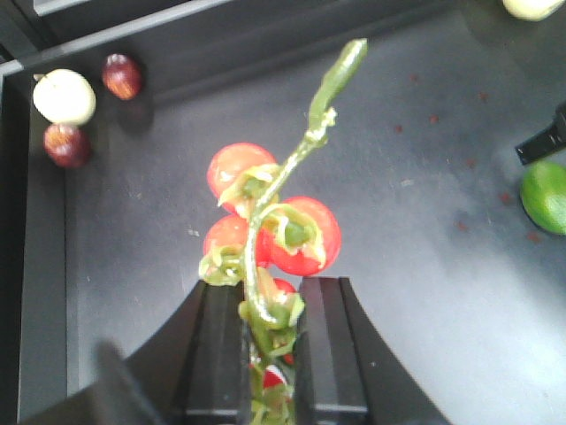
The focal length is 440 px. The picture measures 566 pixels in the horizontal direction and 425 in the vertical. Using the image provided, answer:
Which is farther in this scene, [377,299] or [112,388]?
[377,299]

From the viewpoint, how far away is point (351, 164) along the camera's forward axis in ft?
1.853

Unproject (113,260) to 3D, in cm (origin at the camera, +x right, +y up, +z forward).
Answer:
(-19.9, -8.5, 55.8)

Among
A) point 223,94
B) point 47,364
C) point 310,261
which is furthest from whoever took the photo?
point 223,94

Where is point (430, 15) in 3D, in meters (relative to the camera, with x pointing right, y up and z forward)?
(0.244, 0.273, 0.675)

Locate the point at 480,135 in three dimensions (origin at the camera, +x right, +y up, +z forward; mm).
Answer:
(264, 74, 553)

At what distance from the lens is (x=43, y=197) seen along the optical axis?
600 millimetres

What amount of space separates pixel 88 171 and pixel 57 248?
0.124m

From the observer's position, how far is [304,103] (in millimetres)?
632

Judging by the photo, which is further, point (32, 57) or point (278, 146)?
point (32, 57)

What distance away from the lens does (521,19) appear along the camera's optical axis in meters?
0.637

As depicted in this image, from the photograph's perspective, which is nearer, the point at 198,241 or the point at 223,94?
the point at 198,241

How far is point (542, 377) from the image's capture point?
41.4 centimetres

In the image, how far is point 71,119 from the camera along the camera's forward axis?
64.6 cm

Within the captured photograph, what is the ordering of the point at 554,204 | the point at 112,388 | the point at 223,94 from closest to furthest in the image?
the point at 112,388 < the point at 554,204 < the point at 223,94

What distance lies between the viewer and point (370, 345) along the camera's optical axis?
91 millimetres

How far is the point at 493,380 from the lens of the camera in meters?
0.419

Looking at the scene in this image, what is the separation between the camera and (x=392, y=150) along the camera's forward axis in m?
0.564

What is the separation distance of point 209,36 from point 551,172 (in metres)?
0.520

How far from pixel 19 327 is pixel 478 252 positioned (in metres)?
0.524

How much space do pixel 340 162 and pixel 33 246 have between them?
40.3 cm

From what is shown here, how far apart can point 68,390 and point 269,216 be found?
1.569 feet

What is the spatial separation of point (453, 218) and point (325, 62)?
30.5 centimetres
